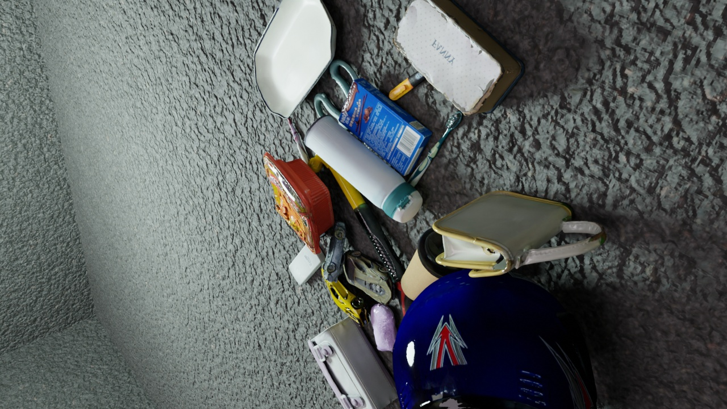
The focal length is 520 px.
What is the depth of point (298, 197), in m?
0.983
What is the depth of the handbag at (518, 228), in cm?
64.7
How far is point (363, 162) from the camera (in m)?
0.833
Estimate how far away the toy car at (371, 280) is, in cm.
100.8
